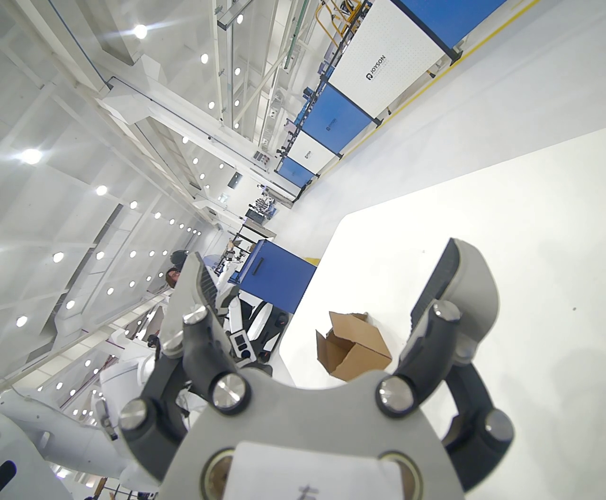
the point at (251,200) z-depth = 639 cm.
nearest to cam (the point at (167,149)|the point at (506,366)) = The point at (506,366).
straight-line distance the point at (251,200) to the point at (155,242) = 296 cm.
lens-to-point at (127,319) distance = 586 cm.
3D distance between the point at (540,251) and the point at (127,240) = 734 cm.
